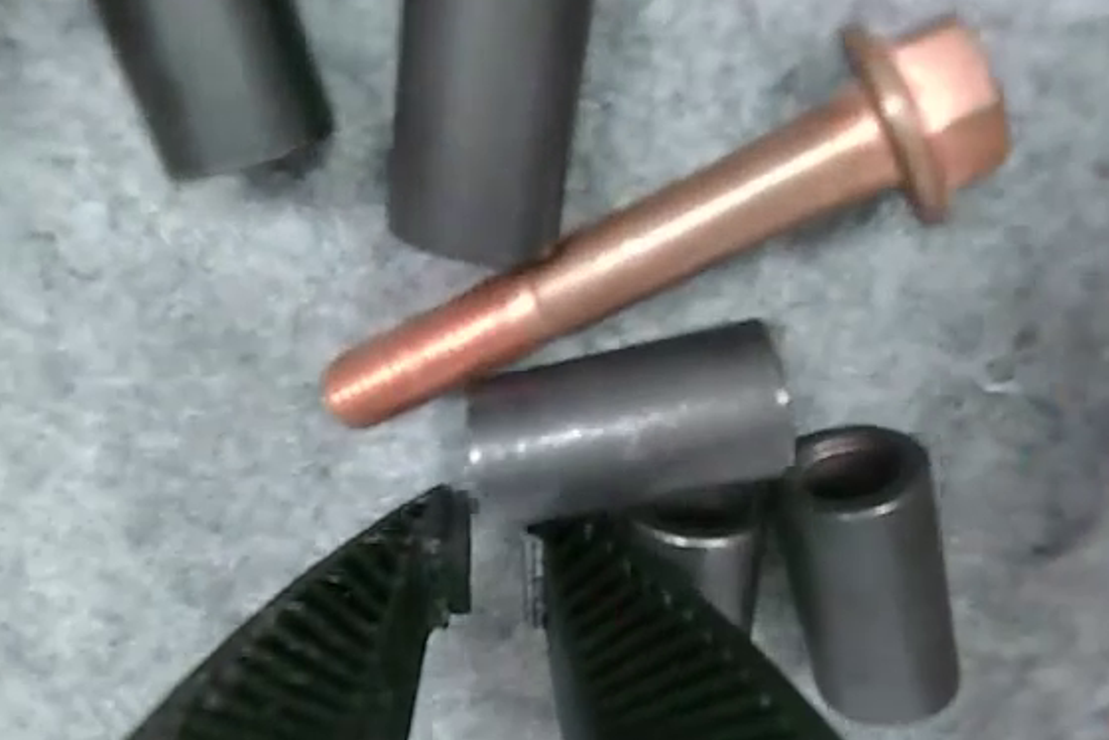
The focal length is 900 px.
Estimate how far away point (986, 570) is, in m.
0.117
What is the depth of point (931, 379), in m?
0.105
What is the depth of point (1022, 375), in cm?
10.4
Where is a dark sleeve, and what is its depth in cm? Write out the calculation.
Pixel: (627, 425)
Edges: (467, 459), (786, 392)
Span in pixels = √((786 − 467)² + (459 − 392)²) = 326 px
Physical span ≈ 3.5 cm
Depth = focal length × physical span ÷ span in pixels = 900 × 3.5 ÷ 326 = 9.7 cm
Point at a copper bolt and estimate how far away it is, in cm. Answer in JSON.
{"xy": [687, 205], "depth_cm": 9.0}
